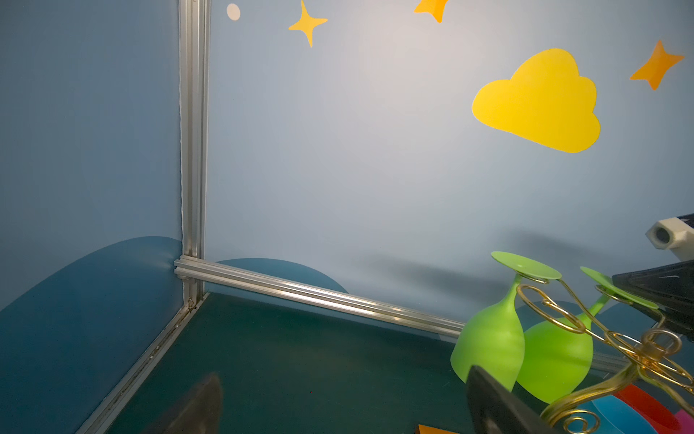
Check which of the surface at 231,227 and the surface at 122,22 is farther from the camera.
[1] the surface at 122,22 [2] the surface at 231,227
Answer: 2
